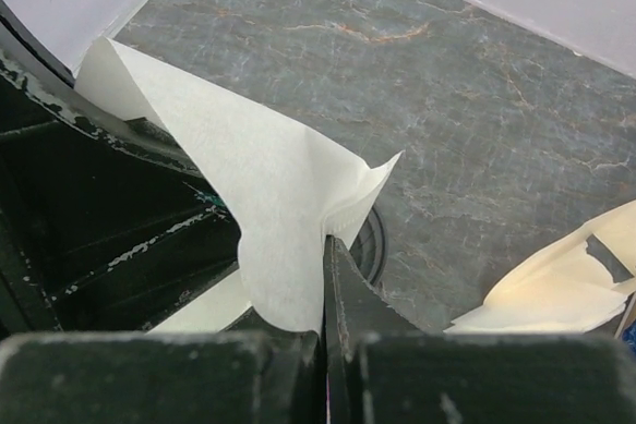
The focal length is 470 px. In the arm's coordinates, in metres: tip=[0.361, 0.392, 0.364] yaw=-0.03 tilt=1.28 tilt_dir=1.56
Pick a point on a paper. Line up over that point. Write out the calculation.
Paper: pixel (298, 189)
Where the gripper would land: (323, 248)
Error right in the picture ≈ -0.004 m
Error up in the picture ≈ 0.008 m
Picture right, in the arm's axes = (cos(yaw), sin(yaw)) = (cos(-0.03), sin(-0.03)) = (1.000, -0.030)
Picture up, in the arm's axes = (-sin(yaw), cos(yaw)) = (0.030, 1.000)
Move = error right · picture right + error up · picture up = -0.004 · (1.000, -0.030) + 0.008 · (0.030, 1.000) = (-0.004, 0.008) m
New position = tip + move = (0.361, 0.392) + (-0.004, 0.008) = (0.357, 0.400) m
Distance to move = √((-0.004)² + 0.008²) = 0.009 m
Lined up already (within 0.02 m)? 0.009 < 0.02, so yes
